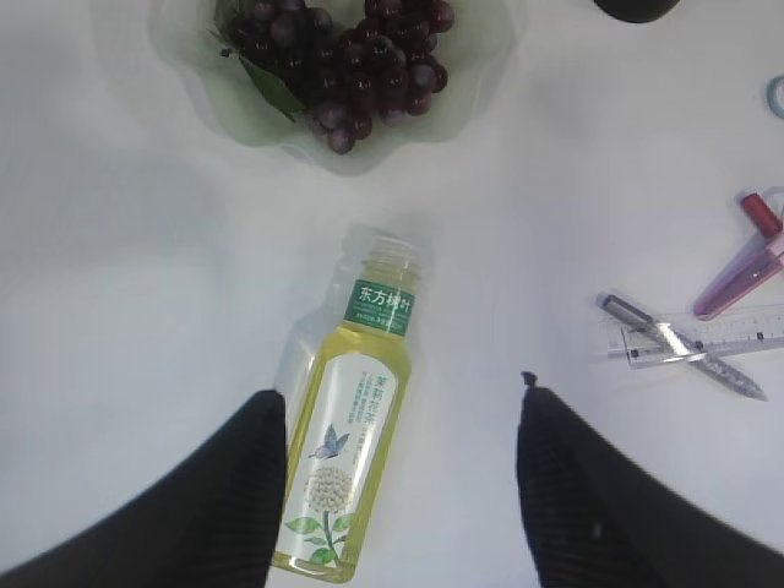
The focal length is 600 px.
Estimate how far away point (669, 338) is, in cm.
42.9
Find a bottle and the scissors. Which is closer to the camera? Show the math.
Bottle: pixel (344, 428), depth ≈ 34.8 cm
Scissors: pixel (777, 85), depth ≈ 46.1 cm
Compare the depths: 34.8 < 46.1
Answer: bottle
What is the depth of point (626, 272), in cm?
43.6
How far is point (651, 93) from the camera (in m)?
0.453
